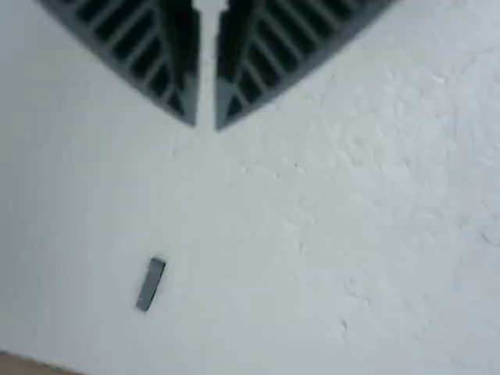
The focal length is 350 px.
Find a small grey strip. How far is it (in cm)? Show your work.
Position in the image: (149, 283)
Edge pixels: (141, 311), (159, 258)
Size in the image = √((159 − 141)² + (311 − 258)²) = 56 px
Physical size ≈ 4.7 cm
Depth = focal length × physical size / size in the image = 350 × 4.7 / 56 = 29.4 cm
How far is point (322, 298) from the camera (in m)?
0.310
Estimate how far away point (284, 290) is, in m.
0.312
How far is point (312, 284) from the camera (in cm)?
31.3
